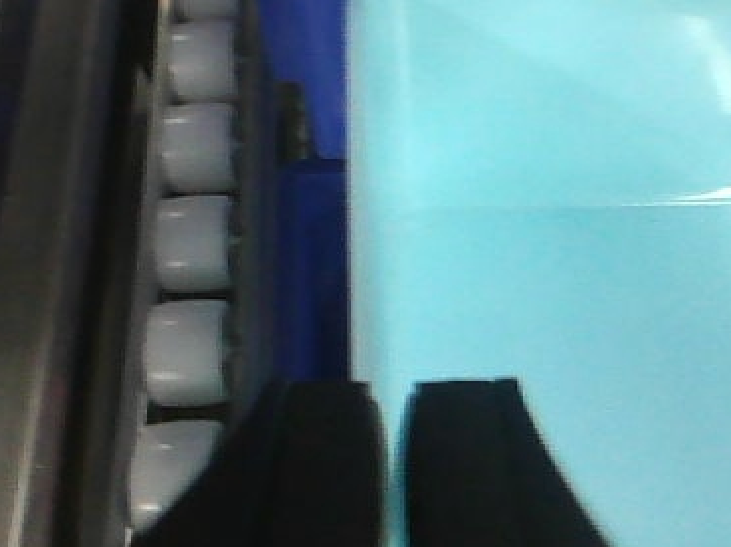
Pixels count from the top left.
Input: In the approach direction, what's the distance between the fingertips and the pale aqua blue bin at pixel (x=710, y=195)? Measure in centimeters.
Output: Looks like 18.9 cm.
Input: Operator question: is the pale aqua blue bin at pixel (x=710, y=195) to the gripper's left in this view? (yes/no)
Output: no
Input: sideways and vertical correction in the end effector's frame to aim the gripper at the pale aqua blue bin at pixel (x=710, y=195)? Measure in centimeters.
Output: Go 11.2 cm right and 5.6 cm down.
